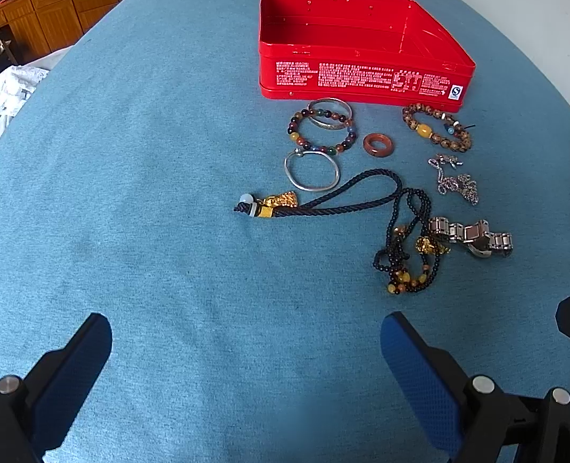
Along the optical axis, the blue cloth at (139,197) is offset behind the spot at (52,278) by 4.7 centimetres.
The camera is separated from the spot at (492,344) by 19.8 centimetres.
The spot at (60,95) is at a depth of 35.7 centimetres.
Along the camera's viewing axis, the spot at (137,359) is 18.7 centimetres out.
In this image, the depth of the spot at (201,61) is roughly 38.3 centimetres.
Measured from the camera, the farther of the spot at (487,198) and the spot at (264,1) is the spot at (264,1).
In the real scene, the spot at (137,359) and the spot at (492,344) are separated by 25.3 centimetres, point to point.
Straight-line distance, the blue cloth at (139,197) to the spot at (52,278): 10.2 centimetres.
